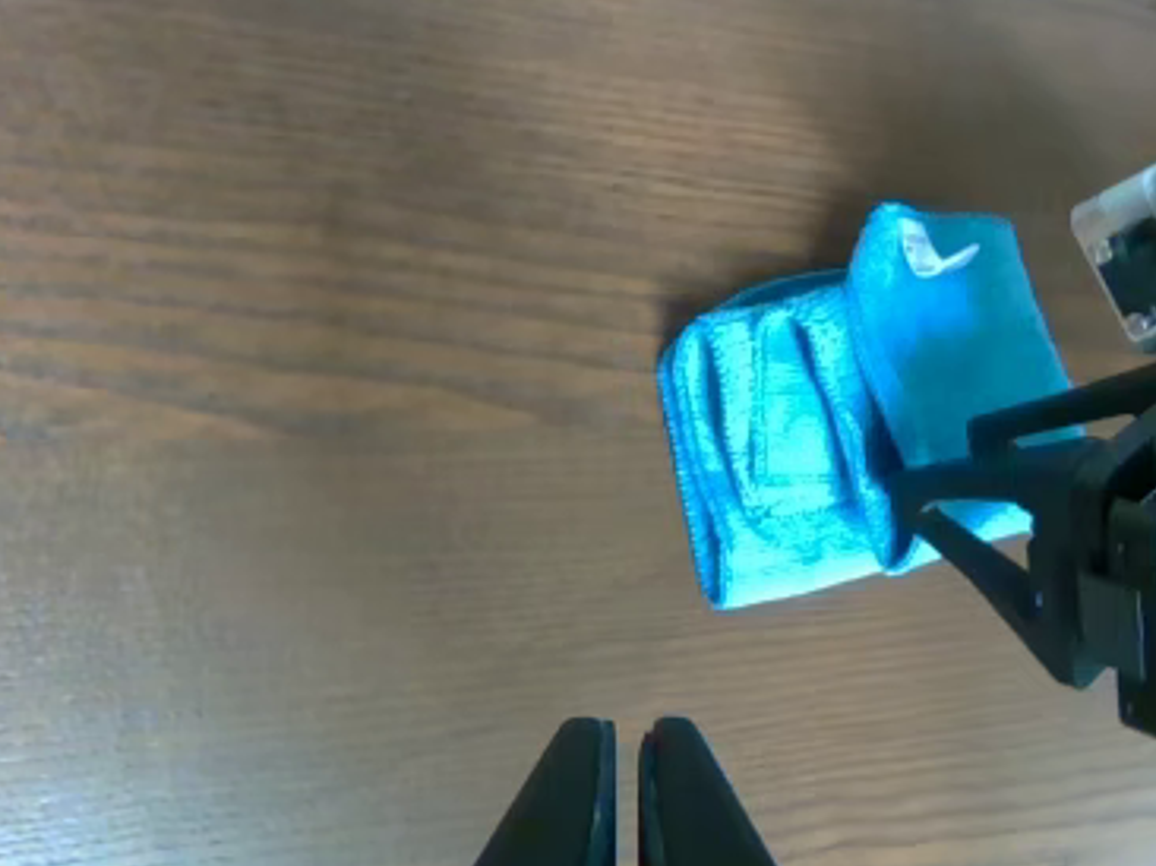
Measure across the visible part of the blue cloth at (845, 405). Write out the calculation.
Real span ~ 14.6 cm
Edges: (677, 468), (1044, 332)
Apparent span = sqrt((1044 - 677)**2 + (468 - 332)**2) = 391 px
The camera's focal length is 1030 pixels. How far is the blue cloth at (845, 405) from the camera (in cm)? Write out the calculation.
Distance = focal length * real span / apparent span = 1030 * 14.6 / 391 = 38.5 cm
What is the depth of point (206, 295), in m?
0.320
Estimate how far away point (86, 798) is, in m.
0.283
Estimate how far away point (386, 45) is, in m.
0.358
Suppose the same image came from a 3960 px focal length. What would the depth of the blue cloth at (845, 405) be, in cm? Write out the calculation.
Distance = focal length * real span / apparent span = 3960 * 14.6 / 391 = 147.9 cm
